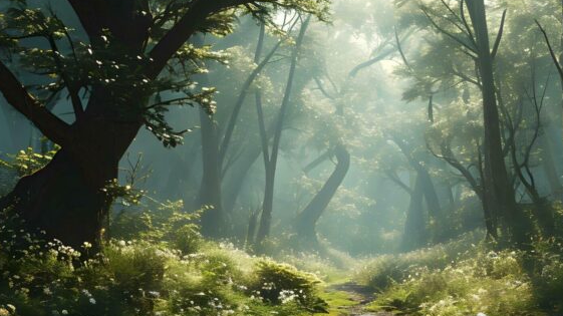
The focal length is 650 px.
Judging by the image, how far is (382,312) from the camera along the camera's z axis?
12.5 m

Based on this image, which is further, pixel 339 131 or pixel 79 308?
pixel 339 131

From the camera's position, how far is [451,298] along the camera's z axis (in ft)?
32.2

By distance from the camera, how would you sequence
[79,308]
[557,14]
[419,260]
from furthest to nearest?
[557,14] > [419,260] > [79,308]

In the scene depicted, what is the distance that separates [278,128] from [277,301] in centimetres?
1967

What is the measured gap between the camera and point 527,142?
1413 inches

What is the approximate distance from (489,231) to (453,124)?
1855 cm

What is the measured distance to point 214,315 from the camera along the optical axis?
8.24 meters

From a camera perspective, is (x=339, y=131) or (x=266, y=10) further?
(x=339, y=131)

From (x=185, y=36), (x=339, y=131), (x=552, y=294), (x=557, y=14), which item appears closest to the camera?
(x=552, y=294)

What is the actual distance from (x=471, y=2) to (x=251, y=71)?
18.1 m

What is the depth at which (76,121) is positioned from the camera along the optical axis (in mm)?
10327

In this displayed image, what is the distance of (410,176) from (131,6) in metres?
49.2

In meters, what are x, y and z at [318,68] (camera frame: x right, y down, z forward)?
(2.40, -5.74, 41.45)

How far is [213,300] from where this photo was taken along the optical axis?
29.2 feet

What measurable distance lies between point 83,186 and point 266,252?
17423 mm

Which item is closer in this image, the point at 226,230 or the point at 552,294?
the point at 552,294

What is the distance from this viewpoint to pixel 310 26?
135 ft

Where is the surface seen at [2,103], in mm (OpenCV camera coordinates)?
(-16388, -3186, 38362)

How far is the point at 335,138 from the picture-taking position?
42430 mm

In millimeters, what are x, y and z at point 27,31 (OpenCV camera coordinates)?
(-3501, -1745, 9001)

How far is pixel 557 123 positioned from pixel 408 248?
512 inches

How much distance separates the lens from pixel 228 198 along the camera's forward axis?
43308mm
